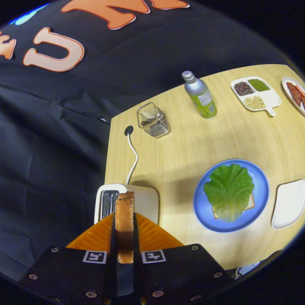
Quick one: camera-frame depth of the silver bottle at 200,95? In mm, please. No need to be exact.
310 millimetres.
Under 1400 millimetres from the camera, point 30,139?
Yes.
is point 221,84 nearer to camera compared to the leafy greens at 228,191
No.
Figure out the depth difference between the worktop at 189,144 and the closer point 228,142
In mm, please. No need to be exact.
74 millimetres.
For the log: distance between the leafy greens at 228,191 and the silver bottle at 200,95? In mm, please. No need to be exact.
273 millimetres.
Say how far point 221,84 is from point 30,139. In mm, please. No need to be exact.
1019 millimetres.
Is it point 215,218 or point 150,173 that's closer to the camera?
Point 215,218.
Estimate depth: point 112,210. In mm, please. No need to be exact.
345 millimetres.
